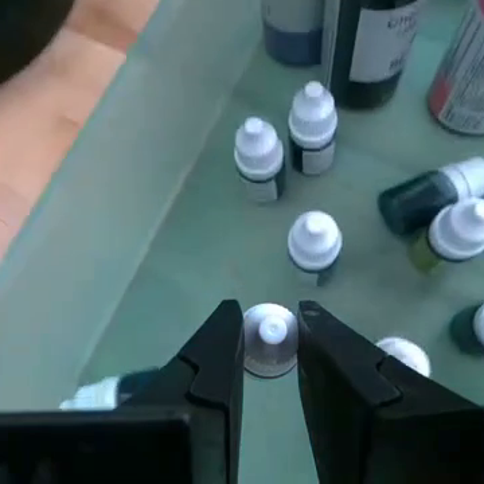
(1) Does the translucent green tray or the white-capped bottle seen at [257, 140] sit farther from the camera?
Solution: translucent green tray
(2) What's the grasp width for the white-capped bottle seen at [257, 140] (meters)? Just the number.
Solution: 0.017
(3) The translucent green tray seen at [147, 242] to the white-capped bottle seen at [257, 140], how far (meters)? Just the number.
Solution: 0.072
